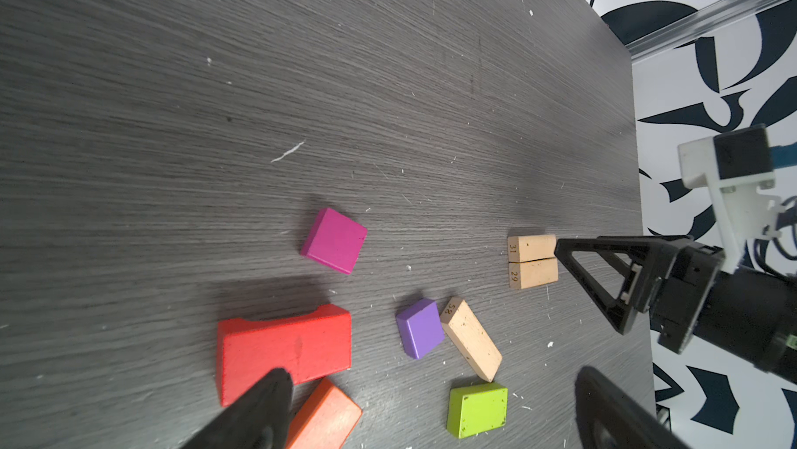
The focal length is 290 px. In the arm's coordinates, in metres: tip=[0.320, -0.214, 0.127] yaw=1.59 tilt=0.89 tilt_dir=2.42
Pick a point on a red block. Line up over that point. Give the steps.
Red block: pixel (303, 345)
Spot straight below the gripper: (327, 338)
Offset right in the image ≈ -0.013 m
Offset up in the image ≈ -0.002 m
Image right, in the arm's axes = (cos(yaw), sin(yaw)) = (cos(1.59), sin(1.59)) = (-0.019, 1.000)
Image up, in the arm's axes = (-sin(yaw), cos(yaw)) = (-1.000, -0.019)
Move = offset right · image right + offset up · image up = -0.013 · (-0.019, 1.000) + (-0.002) · (-1.000, -0.019) = (0.002, -0.013) m
Target = tip + move = (0.320, -0.214) + (0.002, -0.013) = (0.322, -0.227) m
Distance to move = √(0.002² + (-0.013)²) = 0.013 m
Lined up before the move (within 0.02 m)? 0.013 < 0.02, so yes
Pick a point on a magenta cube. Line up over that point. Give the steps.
Magenta cube: pixel (336, 237)
Spot straight below the gripper: (327, 338)
Offset right in the image ≈ 0.007 m
Offset up in the image ≈ 0.052 m
Image right, in the arm's axes = (cos(yaw), sin(yaw)) = (cos(1.59), sin(1.59)) = (-0.019, 1.000)
Image up, in the arm's axes = (-sin(yaw), cos(yaw)) = (-1.000, -0.019)
Move = offset right · image right + offset up · image up = 0.007 · (-0.019, 1.000) + 0.052 · (-1.000, -0.019) = (-0.052, 0.006) m
Target = tip + move = (0.320, -0.214) + (-0.052, 0.006) = (0.268, -0.208) m
Distance to move = √((-0.052)² + 0.006²) = 0.052 m
Lined up before the move (within 0.02 m)? 0.052 ≥ 0.02, so no
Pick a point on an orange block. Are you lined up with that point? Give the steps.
Orange block: pixel (324, 422)
Spot straight below the gripper: (327, 338)
Offset right in the image ≈ 0.005 m
Offset up in the image ≈ -0.047 m
Image right, in the arm's axes = (cos(yaw), sin(yaw)) = (cos(1.59), sin(1.59)) = (-0.019, 1.000)
Image up, in the arm's axes = (-sin(yaw), cos(yaw)) = (-1.000, -0.019)
Move = offset right · image right + offset up · image up = 0.005 · (-0.019, 1.000) + (-0.047) · (-1.000, -0.019) = (0.047, 0.006) m
Target = tip + move = (0.320, -0.214) + (0.047, 0.006) = (0.367, -0.208) m
Distance to move = √(0.047² + 0.006²) = 0.047 m
Lined up (within 0.02 m)? 0.047 ≥ 0.02, so no
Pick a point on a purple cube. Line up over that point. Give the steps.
Purple cube: pixel (420, 327)
Spot straight below the gripper: (327, 338)
Offset right in the image ≈ 0.074 m
Offset up in the image ≈ -0.006 m (as if seen from straight overhead; perspective puts the point's pixel above the landing spot)
Image right, in the arm's axes = (cos(yaw), sin(yaw)) = (cos(1.59), sin(1.59)) = (-0.019, 1.000)
Image up, in the arm's axes = (-sin(yaw), cos(yaw)) = (-1.000, -0.019)
Move = offset right · image right + offset up · image up = 0.074 · (-0.019, 1.000) + (-0.006) · (-1.000, -0.019) = (0.005, 0.074) m
Target = tip + move = (0.320, -0.214) + (0.005, 0.074) = (0.325, -0.140) m
Distance to move = √(0.005² + 0.074²) = 0.074 m
Lined up before the move (within 0.02 m)? 0.074 ≥ 0.02, so no
